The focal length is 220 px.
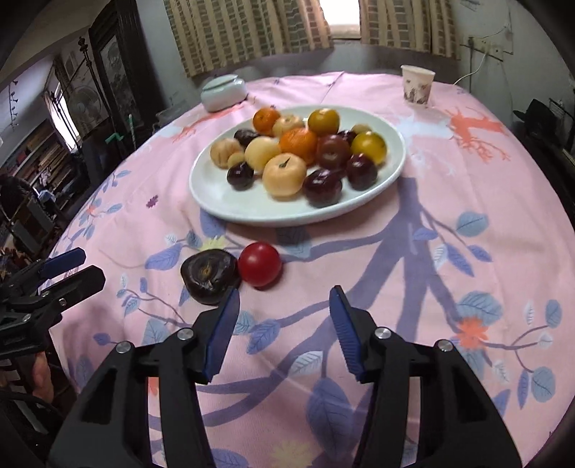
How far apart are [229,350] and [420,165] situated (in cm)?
27.1

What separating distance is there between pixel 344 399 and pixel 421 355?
2.68 inches

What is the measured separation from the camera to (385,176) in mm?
198

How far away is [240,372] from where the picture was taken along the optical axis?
0.126m

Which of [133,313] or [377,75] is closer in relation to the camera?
[133,313]

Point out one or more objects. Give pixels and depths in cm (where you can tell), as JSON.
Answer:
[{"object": "pale lidded ceramic jar", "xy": [223, 92], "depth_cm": 49.5}, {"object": "dark purple fruit", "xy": [210, 275], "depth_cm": 15.7}, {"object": "white oval plate", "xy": [216, 202]}, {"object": "paper cup", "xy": [416, 85], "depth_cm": 30.0}, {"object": "red tomato", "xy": [260, 264], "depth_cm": 15.5}]

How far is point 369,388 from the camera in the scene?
4.07 inches

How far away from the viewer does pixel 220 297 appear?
0.156m

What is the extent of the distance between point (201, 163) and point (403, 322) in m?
0.279

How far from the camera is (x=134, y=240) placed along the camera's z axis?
0.239 meters

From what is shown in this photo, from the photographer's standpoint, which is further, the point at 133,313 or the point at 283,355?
the point at 133,313

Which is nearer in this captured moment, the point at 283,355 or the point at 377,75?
the point at 283,355

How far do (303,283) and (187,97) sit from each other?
5.572 feet

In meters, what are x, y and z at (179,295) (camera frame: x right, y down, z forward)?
(-0.092, 0.052, 0.173)

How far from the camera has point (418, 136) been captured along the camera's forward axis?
10.18 inches

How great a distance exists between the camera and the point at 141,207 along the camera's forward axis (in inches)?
11.38

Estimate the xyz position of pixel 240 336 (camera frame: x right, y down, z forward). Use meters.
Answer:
(-0.031, 0.071, 0.144)

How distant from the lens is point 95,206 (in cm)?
34.5
